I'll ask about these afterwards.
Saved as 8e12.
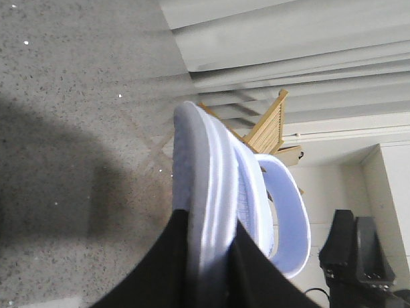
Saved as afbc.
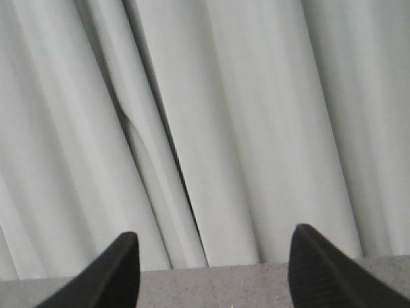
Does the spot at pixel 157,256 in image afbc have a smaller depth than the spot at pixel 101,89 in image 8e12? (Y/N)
N.
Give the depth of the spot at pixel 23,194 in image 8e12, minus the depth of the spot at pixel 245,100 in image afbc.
-35.0 cm.
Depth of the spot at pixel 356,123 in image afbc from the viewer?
~55.4 cm.
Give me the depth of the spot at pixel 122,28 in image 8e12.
~44.2 cm.
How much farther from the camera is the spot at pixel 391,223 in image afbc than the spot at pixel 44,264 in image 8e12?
30.4 cm.
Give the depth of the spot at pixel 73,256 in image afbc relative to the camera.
~76.1 cm.
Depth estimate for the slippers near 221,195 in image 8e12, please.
~9.6 cm.
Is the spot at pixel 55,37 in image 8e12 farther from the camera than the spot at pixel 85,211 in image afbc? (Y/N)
N.
